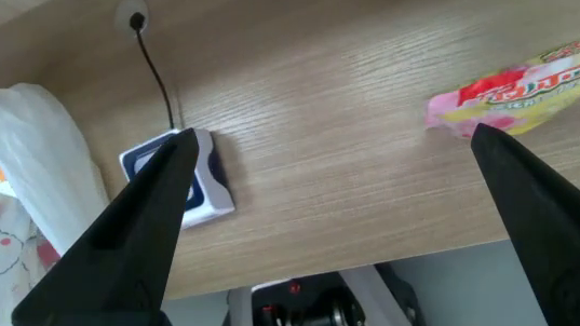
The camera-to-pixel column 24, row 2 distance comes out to 51.5 cm.
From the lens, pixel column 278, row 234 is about 43.2 cm away.
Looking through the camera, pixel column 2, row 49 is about 57.5 cm away.
